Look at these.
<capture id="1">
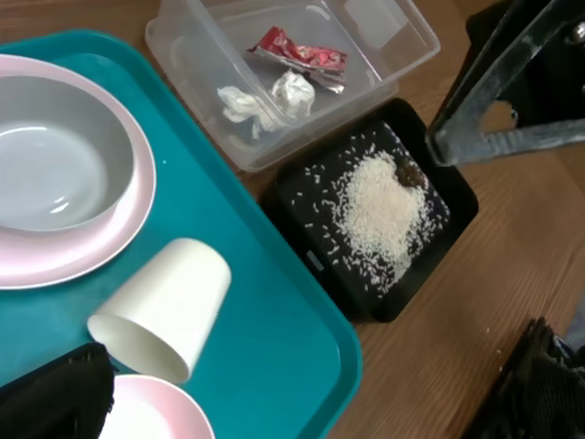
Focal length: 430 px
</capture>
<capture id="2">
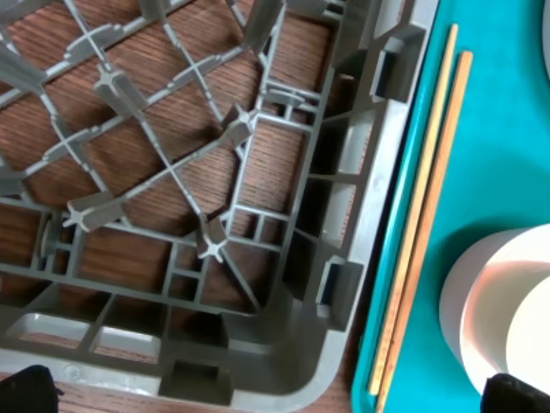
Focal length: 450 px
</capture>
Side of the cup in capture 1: left.
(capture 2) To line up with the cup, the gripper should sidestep right.
